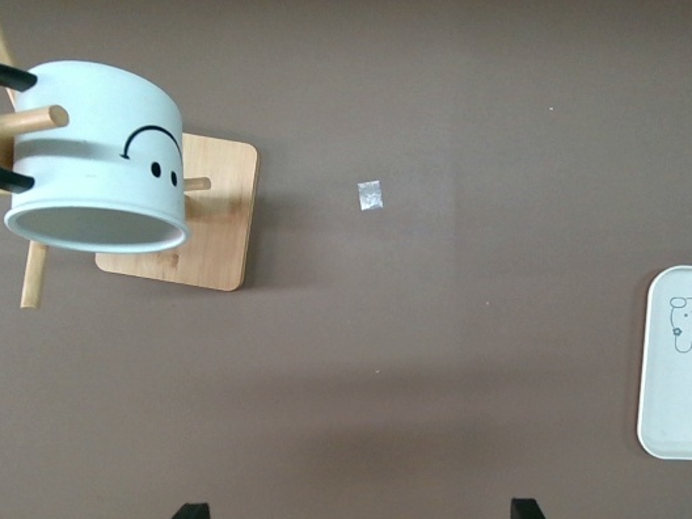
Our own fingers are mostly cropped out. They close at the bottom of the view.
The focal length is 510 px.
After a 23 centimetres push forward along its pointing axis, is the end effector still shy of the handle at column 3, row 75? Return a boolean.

false

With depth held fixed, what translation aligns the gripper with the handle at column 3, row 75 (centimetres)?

left by 19.1 centimetres, up by 17.9 centimetres

